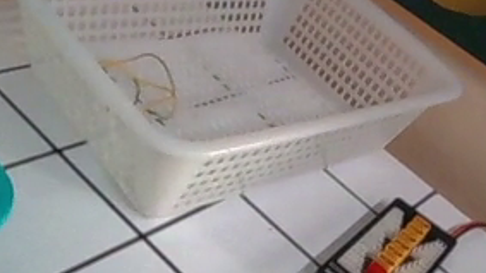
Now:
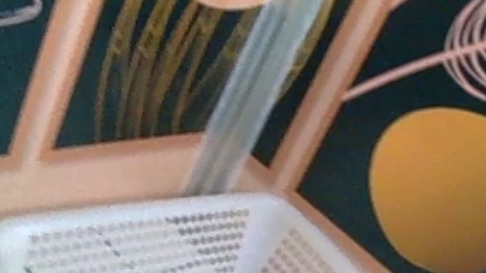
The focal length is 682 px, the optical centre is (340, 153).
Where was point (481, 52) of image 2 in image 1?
out of view
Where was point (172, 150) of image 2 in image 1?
out of view
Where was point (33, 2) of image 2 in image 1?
out of view
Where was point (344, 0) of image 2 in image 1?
out of view
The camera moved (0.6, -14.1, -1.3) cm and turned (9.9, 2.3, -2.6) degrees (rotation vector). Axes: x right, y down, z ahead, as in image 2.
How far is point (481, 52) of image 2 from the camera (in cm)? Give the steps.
In image 1: out of view, so can't triangulate
Estimated depth: about 66.5 cm
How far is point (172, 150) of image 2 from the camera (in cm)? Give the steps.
In image 1: out of view, so can't triangulate
Estimated depth: about 78.4 cm
